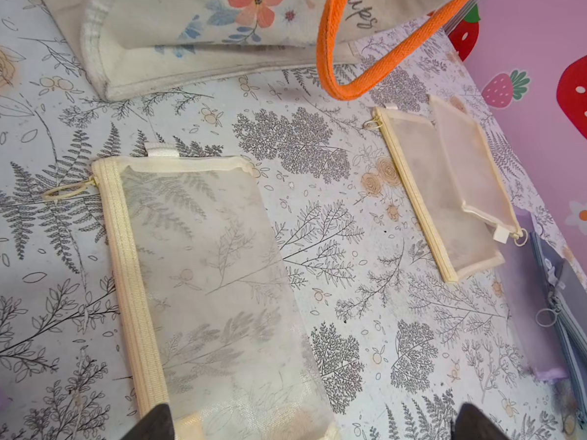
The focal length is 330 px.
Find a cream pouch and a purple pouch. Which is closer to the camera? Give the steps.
Cream pouch: at (220, 355), depth ~ 22.5 cm
Purple pouch: at (519, 275), depth ~ 44.2 cm
Compare the depths: 22.5 < 44.2
Closer to the camera: cream pouch
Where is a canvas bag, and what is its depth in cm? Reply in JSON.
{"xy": [177, 2], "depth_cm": 22.9}
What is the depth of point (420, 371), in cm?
30.4
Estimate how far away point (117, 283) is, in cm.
21.0
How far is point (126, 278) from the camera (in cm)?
21.1
